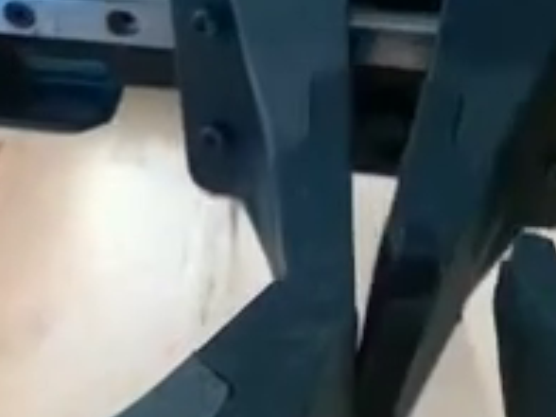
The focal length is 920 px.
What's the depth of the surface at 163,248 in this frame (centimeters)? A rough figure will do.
34 cm

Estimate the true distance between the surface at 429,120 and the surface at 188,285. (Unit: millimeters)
202 mm

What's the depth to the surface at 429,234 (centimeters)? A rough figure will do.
12 cm

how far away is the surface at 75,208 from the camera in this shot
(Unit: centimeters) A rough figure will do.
35 cm

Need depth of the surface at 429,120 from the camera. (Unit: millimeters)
126 mm

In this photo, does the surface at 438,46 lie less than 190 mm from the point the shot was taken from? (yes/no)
yes

